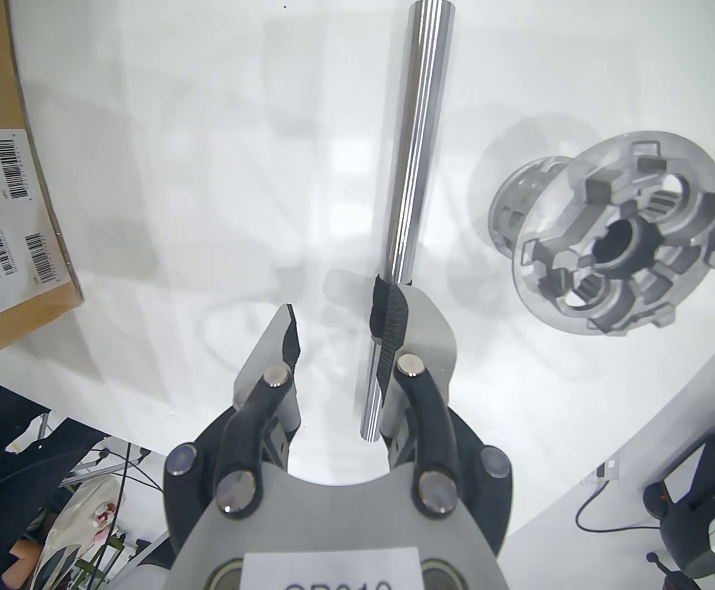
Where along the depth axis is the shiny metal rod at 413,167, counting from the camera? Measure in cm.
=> Maybe 11.6 cm.
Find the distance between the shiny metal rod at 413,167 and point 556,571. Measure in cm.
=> Around 239.8 cm, point to point.
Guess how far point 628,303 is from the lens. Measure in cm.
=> Depth: 7.1 cm.
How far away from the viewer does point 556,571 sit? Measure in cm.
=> 140.5 cm from the camera.
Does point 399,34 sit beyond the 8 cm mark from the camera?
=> Yes.
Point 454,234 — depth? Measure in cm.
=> It's about 13.0 cm away.
